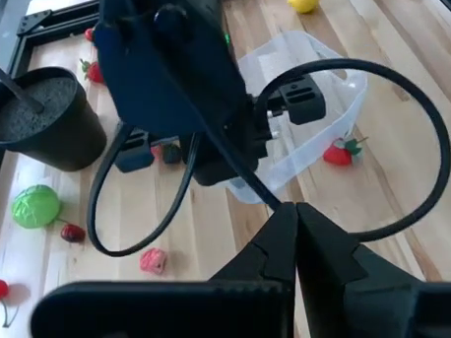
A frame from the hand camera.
### If this picture were projected onto a translucent screen, which side would the small red fruit seen at <73, 234> be on for someone watching from behind it: left or right?
Right

### For the quickest grab of the small red fruit seen at <73, 234>, should the gripper parked at the right or left edge of the picture be used?
Left

### Should a hand pushing the strawberry seen at <342, 151> toward the gripper rest on its right side, camera's view?
Yes

